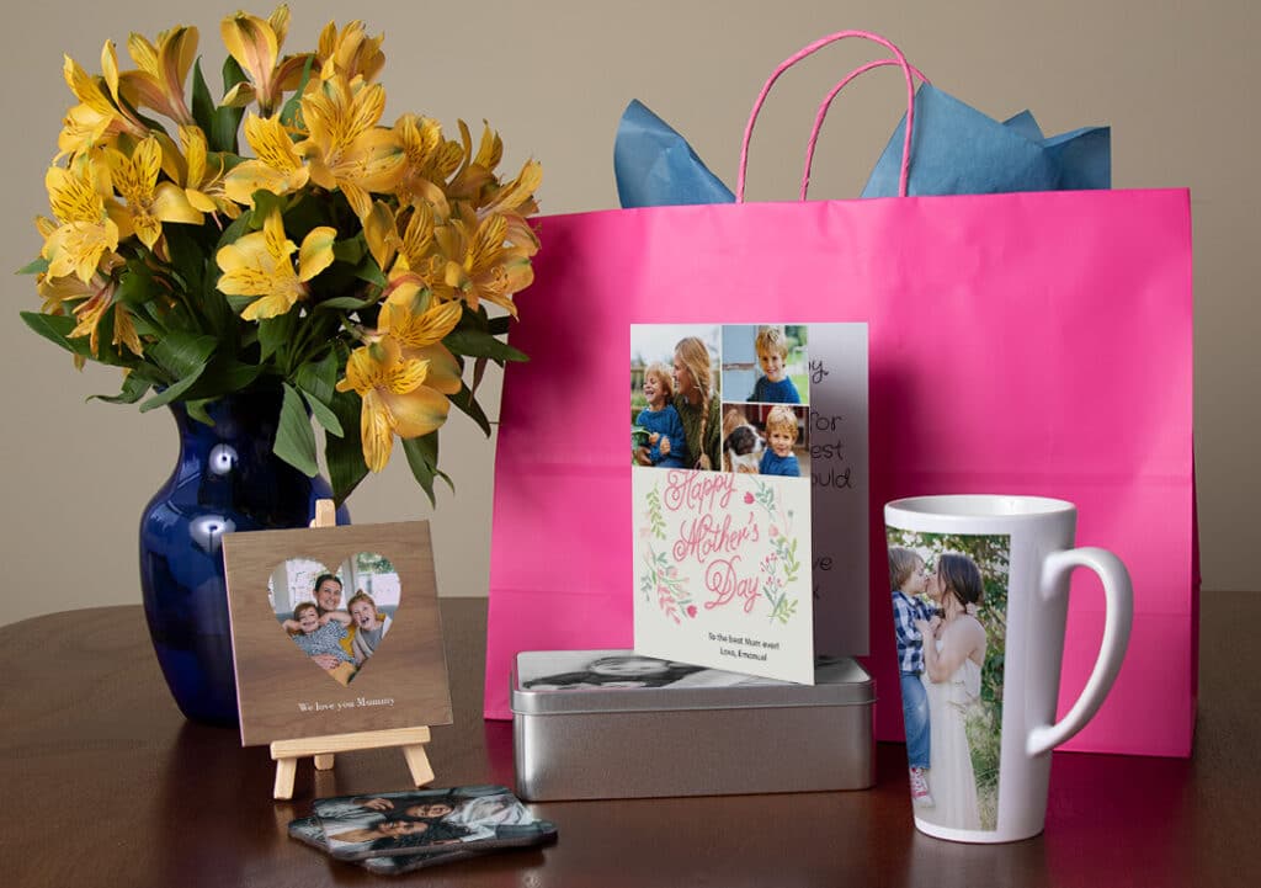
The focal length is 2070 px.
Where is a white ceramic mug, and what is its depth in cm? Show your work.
Position in the image: (993, 654)
Endpoints: (985, 840), (998, 498)
Span in the image = √((998 − 985)² + (840 − 498)²) = 342 px
Physical span ≈ 15.5 cm
Depth = focal length × physical span ÷ span in the image = 2070 × 15.5 ÷ 342 = 93.8 cm
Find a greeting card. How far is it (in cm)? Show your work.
Position in the image: (749, 492)
Endpoints: (746, 325), (751, 674)
Span in the image = √((751 − 746)² + (674 − 325)²) = 349 px
Physical span ≈ 17.9 cm
Depth = focal length × physical span ÷ span in the image = 2070 × 17.9 ÷ 349 = 106.2 cm
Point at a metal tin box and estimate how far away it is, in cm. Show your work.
Position in the image: (684, 729)
Endpoints: (515, 724), (871, 734)
Span in the image = √((871 − 515)² + (734 − 724)²) = 356 px
Physical span ≈ 17.3 cm
Depth = focal length × physical span ÷ span in the image = 2070 × 17.3 ÷ 356 = 100.6 cm
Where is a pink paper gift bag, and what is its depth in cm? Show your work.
Position in the image: (945, 403)
Endpoints: (506, 398), (1187, 408)
Span in the image = √((1187 − 506)² + (408 − 398)²) = 681 px
Physical span ≈ 36.1 cm
Depth = focal length × physical span ÷ span in the image = 2070 × 36.1 ÷ 681 = 109.7 cm
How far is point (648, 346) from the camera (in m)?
1.080
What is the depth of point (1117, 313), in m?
1.077
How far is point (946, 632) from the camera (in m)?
0.937
